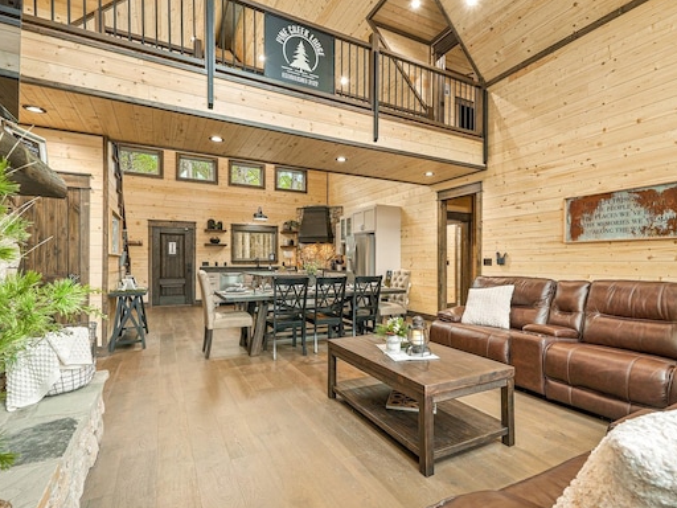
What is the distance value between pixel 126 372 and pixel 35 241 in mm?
1908

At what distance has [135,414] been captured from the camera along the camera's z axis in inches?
114

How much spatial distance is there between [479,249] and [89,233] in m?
5.44

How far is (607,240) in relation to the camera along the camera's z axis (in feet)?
12.6

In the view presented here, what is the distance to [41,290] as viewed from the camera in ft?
2.68

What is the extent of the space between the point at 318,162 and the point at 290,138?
41.4 inches

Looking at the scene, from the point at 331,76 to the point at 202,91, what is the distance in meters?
1.60

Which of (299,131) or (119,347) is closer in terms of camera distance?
(299,131)

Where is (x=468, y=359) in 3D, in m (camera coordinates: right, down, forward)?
(0.95, 0.76, 2.56)

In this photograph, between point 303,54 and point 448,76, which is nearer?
point 303,54

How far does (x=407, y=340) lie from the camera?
2.79 meters

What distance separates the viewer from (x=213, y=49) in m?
3.66

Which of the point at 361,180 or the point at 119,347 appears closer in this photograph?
the point at 119,347

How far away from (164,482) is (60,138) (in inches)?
161

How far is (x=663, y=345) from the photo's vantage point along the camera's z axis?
269 cm

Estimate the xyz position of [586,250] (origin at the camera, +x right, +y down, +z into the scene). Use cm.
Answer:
(295, -4, 409)

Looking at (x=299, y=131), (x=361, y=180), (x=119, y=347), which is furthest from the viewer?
(x=361, y=180)

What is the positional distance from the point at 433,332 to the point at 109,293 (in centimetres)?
397

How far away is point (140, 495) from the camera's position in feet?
6.34

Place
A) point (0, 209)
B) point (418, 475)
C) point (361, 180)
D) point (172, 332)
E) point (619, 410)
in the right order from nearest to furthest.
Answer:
point (0, 209) < point (418, 475) < point (619, 410) < point (172, 332) < point (361, 180)

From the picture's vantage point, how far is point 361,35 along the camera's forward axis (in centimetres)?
703

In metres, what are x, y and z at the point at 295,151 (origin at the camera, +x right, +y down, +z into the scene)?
(-0.56, -1.37, 4.77)

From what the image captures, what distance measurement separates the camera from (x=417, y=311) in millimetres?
7046
